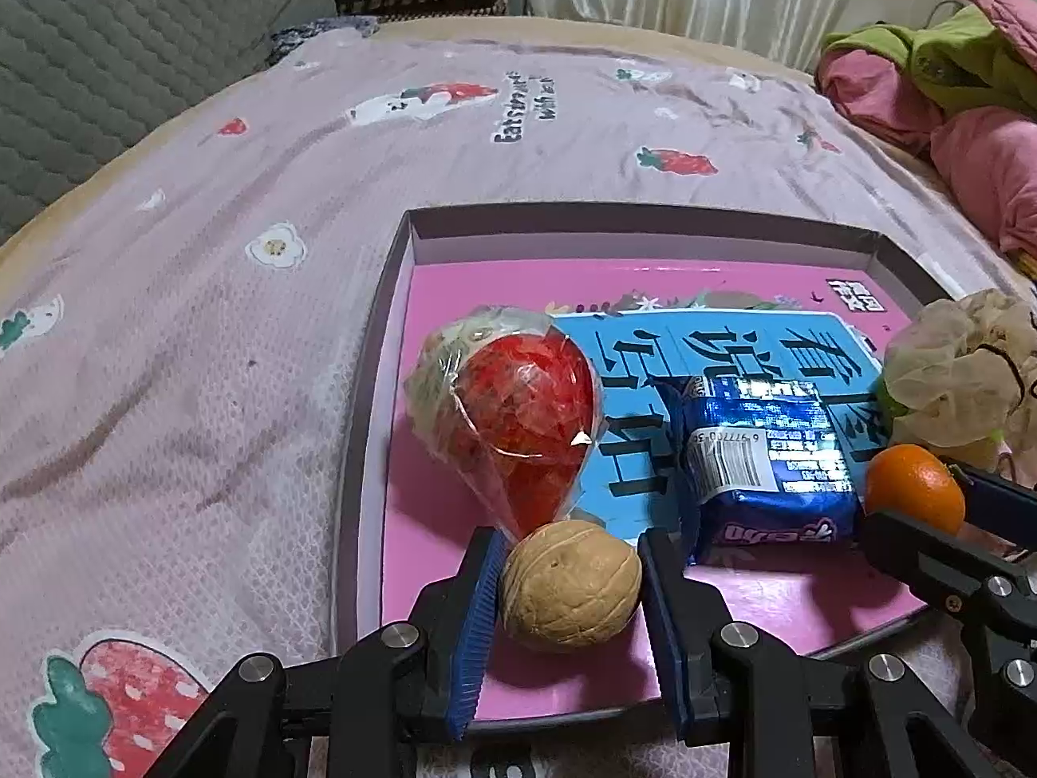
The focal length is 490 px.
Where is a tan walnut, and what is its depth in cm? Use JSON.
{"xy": [569, 582], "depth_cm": 9.8}
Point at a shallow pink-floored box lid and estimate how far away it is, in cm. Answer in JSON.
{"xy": [743, 241], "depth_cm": 26.4}
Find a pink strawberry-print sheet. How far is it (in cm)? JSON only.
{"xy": [183, 345], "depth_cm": 17.4}
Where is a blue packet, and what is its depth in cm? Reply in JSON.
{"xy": [766, 468], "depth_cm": 13.6}
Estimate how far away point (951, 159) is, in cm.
51.2
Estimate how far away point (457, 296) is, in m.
0.221
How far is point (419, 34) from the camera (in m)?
0.834
